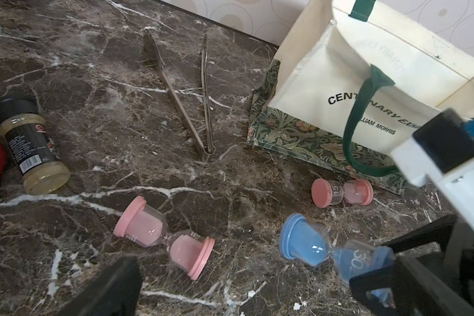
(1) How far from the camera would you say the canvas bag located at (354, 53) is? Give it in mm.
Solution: 285mm.
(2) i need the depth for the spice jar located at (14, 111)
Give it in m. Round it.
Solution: 0.29m.
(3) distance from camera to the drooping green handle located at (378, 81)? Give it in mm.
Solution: 288mm.
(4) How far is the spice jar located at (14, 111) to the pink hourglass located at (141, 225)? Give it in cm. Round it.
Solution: 18cm.
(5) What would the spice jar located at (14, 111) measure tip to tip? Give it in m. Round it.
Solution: 0.11m.
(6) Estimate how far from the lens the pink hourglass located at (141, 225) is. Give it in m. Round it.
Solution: 0.29m.
